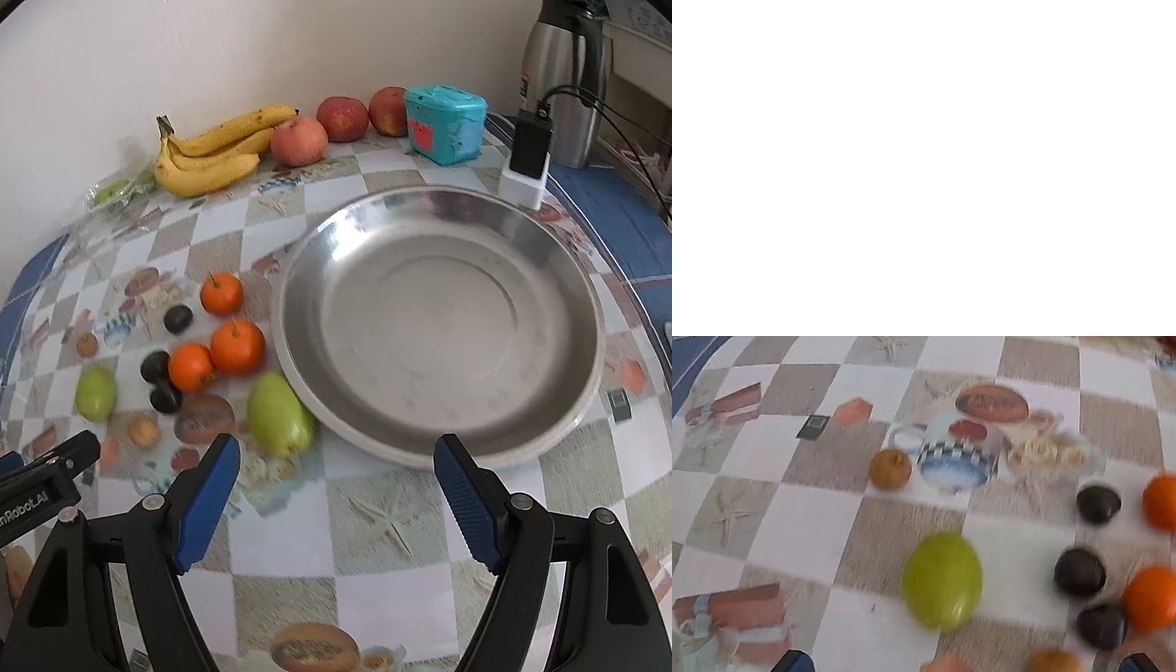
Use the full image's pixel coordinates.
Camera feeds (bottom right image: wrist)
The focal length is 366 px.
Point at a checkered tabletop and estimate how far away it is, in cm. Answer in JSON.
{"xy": [1016, 378], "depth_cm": 26.4}
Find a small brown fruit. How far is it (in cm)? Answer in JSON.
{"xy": [1053, 669], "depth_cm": 16.2}
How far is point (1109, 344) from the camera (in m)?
0.285
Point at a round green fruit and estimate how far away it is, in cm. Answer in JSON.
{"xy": [943, 579], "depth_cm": 16.5}
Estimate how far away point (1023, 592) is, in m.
0.198
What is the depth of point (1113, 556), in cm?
20.6
